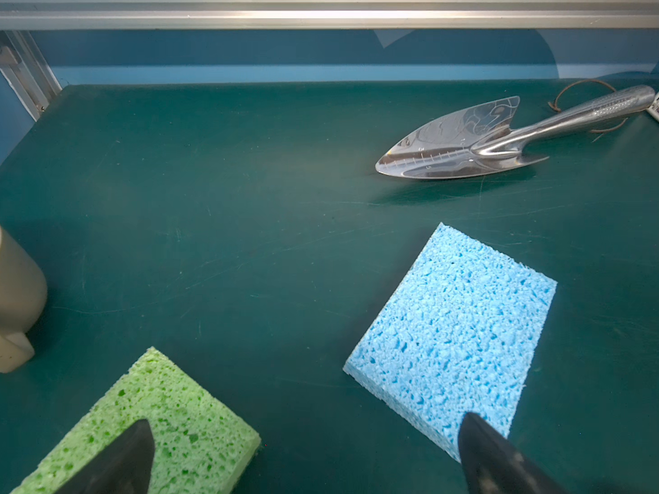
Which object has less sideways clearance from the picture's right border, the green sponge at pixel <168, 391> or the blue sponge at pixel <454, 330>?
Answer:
the blue sponge
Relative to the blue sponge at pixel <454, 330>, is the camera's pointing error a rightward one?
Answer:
no
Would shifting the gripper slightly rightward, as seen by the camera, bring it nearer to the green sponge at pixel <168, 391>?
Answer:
no
